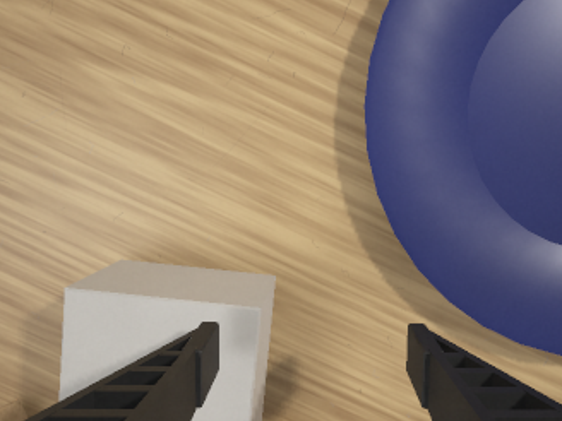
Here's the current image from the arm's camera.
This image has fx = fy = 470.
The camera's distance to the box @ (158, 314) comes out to 17.1 centimeters.
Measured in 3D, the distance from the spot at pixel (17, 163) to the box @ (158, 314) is 10.4 centimeters.
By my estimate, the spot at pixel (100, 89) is 21.2 centimeters from the camera.
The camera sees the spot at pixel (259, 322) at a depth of 16.8 centimeters.
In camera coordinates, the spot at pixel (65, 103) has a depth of 21.4 centimeters.
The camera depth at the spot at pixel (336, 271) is 21.0 centimeters.
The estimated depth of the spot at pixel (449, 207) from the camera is 19.1 centimeters.
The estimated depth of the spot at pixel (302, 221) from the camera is 20.9 centimeters.
